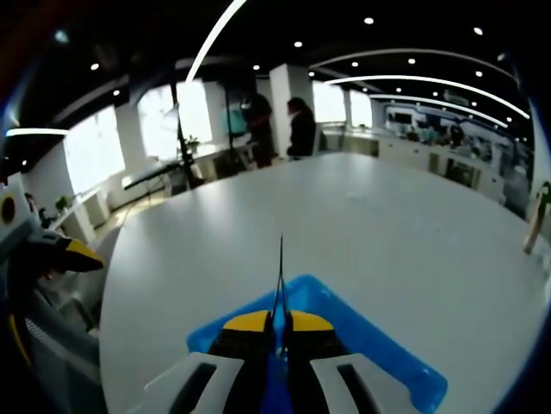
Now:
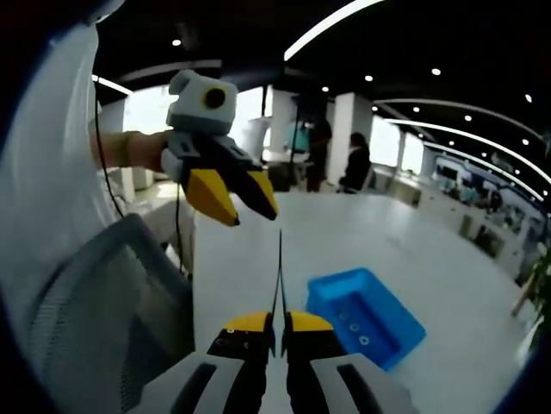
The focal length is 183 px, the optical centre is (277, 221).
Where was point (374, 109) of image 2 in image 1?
[311, 74]
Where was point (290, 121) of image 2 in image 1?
[221, 107]
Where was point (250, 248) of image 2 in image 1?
[158, 274]
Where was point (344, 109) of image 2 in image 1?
[280, 81]
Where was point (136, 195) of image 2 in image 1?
[96, 232]
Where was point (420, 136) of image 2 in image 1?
[365, 90]
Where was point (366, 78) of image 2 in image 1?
[295, 44]
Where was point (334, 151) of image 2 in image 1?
[278, 125]
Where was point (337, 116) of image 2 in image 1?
[273, 91]
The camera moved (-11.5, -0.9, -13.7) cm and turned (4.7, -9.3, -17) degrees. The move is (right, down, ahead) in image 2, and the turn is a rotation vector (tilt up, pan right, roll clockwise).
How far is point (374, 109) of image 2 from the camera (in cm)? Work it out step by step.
Same point in image 1: (311, 74)
Lens distortion: too large to triangulate
Depth ≈ 341.7 cm
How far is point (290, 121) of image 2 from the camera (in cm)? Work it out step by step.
Same point in image 1: (221, 107)
Lens distortion: too large to triangulate
Depth ≈ 186.2 cm
